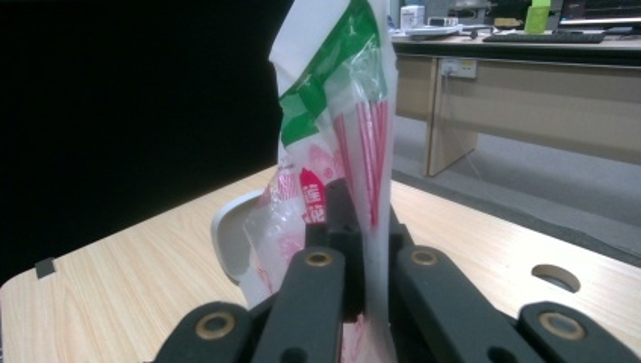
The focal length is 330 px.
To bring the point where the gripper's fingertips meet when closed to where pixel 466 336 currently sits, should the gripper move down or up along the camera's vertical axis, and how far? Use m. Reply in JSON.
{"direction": "down", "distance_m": 0.017}

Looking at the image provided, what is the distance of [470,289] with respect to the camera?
61 millimetres

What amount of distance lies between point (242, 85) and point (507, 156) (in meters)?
2.07

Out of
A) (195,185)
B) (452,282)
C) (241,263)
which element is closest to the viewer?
(452,282)

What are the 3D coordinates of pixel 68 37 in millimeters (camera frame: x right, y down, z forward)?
(-386, -222, 502)

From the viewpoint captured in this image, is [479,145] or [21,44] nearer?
[21,44]

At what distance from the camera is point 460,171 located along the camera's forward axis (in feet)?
6.82

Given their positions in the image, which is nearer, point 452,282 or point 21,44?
point 452,282

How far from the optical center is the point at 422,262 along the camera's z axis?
0.07 m

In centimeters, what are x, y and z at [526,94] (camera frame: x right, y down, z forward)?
(95.5, -40.2, 150.8)

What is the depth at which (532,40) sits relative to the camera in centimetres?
142.5

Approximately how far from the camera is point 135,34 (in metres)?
0.56

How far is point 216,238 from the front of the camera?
26.1 centimetres

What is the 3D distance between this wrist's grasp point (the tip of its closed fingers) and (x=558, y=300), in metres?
0.39

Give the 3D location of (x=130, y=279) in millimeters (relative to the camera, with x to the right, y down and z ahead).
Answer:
(-264, 136, 456)

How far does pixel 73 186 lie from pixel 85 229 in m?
0.09

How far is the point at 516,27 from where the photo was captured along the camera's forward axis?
1836mm

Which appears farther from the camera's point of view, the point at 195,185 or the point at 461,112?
the point at 461,112

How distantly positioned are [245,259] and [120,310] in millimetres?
239

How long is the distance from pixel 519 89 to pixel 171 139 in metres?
1.53

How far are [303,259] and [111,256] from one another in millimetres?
547

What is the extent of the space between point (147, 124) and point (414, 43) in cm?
152.9

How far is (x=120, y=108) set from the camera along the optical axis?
0.58 meters

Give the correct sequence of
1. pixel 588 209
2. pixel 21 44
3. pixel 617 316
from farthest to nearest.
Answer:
pixel 588 209
pixel 21 44
pixel 617 316

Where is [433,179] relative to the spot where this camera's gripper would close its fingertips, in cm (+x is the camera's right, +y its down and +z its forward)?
(68.3, -2.1, 189.9)

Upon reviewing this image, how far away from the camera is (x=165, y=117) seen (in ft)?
2.08

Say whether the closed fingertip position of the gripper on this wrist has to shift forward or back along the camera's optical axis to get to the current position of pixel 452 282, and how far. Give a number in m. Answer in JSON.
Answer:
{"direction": "back", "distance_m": 0.049}
